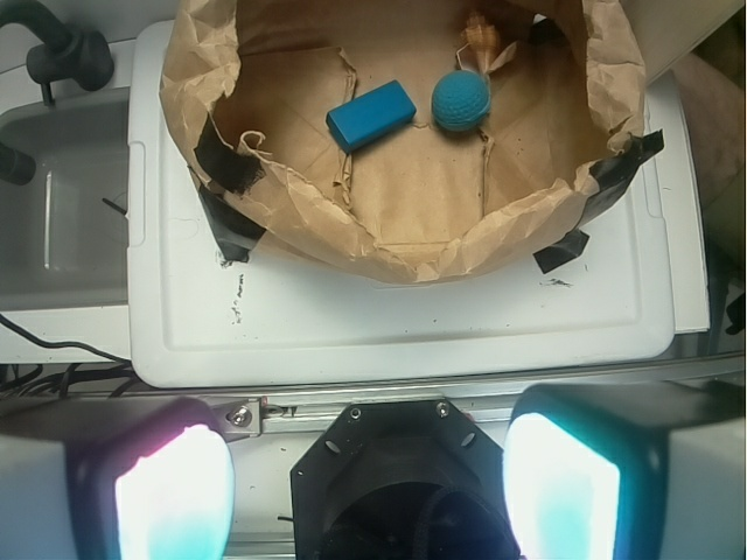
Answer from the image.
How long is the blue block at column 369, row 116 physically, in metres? roughly 0.063 m
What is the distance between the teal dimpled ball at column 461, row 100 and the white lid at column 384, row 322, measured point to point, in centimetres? roughly 16.3 cm
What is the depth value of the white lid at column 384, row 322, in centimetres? roughly 28.0 cm
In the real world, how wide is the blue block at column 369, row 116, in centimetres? roughly 3.2 cm
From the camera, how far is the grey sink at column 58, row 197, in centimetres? roughly 29.9 cm
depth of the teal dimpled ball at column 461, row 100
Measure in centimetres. roughly 25.8 cm
